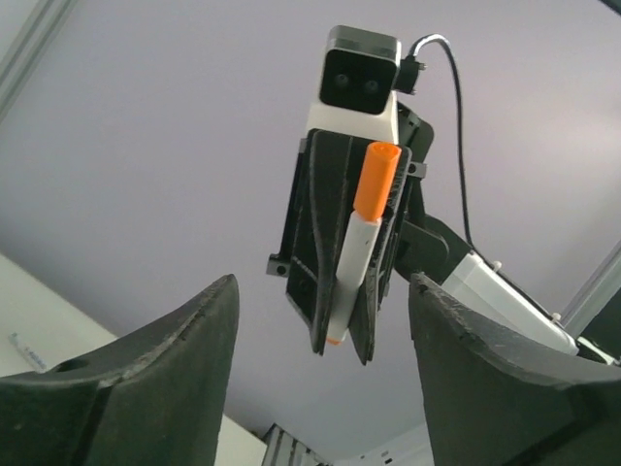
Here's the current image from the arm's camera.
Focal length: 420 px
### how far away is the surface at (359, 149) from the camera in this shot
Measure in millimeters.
Approx. 240 mm

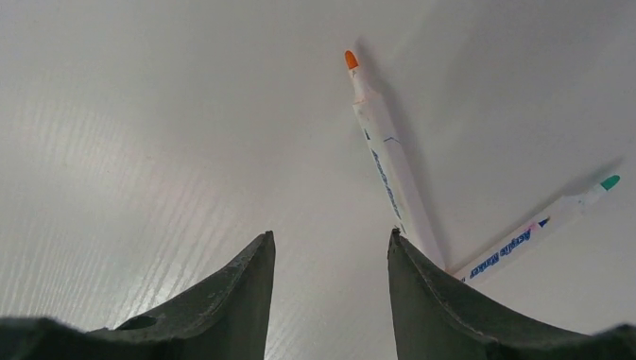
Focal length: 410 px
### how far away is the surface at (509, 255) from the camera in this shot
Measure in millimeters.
Approx. 178 mm

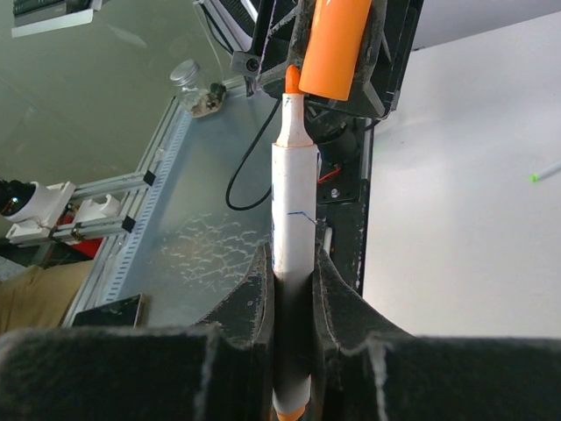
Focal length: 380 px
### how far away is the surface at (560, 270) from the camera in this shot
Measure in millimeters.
Approx. 395 mm

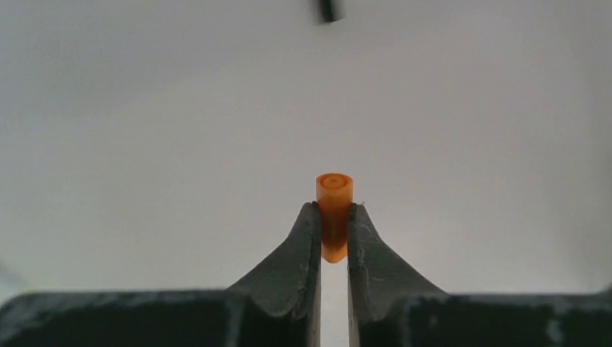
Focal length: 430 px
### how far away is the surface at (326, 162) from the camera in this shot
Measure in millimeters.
Approx. 295 mm

